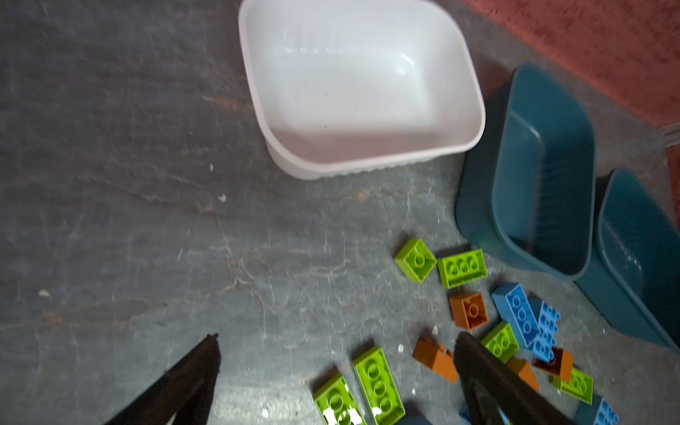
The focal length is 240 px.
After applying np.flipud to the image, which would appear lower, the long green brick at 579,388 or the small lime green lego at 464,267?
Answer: The small lime green lego.
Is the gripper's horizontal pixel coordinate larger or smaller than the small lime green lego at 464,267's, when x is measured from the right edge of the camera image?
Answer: Larger.
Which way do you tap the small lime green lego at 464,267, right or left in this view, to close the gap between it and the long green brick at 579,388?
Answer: Right.
